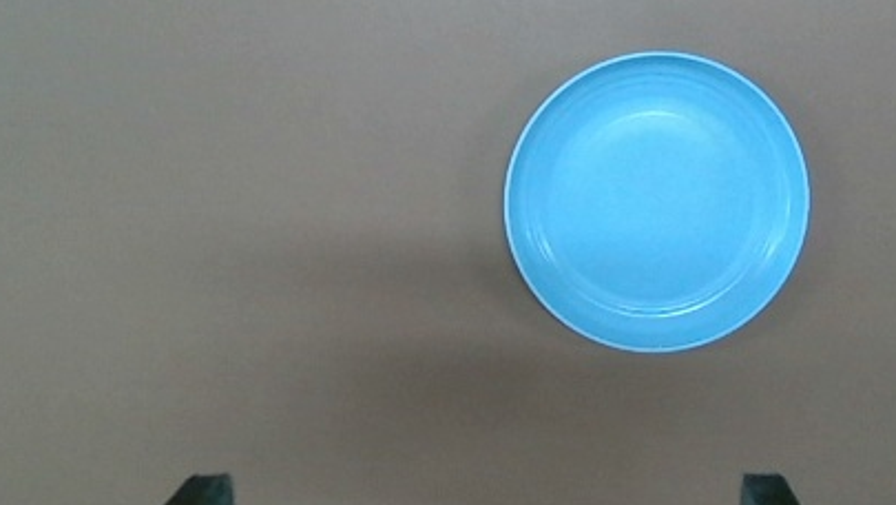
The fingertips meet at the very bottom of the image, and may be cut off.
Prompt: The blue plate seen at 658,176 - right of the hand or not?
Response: Yes.

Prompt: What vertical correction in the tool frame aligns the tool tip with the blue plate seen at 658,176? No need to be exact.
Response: 2 centimeters up.

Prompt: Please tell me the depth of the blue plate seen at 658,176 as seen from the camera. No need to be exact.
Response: 57 centimeters.

